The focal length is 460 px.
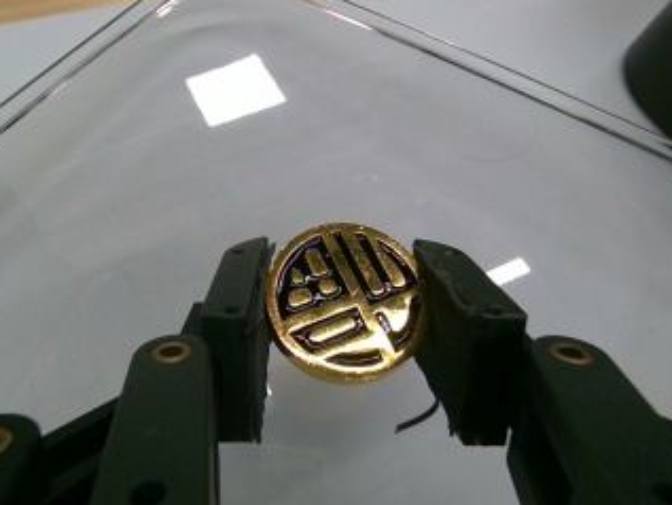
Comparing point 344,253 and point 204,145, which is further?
point 204,145

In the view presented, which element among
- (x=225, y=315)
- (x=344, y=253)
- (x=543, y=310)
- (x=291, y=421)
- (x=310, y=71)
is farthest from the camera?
(x=310, y=71)

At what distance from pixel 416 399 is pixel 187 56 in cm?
16.3

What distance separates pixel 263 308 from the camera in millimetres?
86

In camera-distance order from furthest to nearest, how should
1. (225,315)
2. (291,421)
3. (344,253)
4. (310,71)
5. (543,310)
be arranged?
(310,71) → (543,310) → (291,421) → (344,253) → (225,315)

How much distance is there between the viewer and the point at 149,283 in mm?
146

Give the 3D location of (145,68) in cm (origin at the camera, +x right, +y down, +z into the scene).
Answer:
(-7.9, -7.6, 18.5)

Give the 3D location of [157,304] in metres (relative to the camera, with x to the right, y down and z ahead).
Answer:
(-0.057, 0.017, 0.144)

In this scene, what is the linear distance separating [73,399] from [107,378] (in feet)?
0.035

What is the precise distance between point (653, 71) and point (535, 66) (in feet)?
0.161

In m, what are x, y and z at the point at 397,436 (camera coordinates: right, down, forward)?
(0.018, 0.055, 0.140)

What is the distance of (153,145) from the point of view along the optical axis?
169 millimetres

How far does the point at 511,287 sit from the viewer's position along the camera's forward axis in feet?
0.556

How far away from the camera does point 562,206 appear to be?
0.623 feet

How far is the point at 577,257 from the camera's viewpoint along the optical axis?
180 millimetres

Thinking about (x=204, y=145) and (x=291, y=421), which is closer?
(x=291, y=421)

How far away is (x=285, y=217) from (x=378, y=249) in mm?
74

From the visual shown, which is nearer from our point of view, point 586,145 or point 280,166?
point 280,166

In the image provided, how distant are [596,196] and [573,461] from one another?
0.550ft

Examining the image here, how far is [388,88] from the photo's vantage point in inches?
7.97

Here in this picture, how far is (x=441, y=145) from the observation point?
0.633 ft

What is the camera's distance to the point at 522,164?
0.644 ft

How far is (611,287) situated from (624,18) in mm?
165
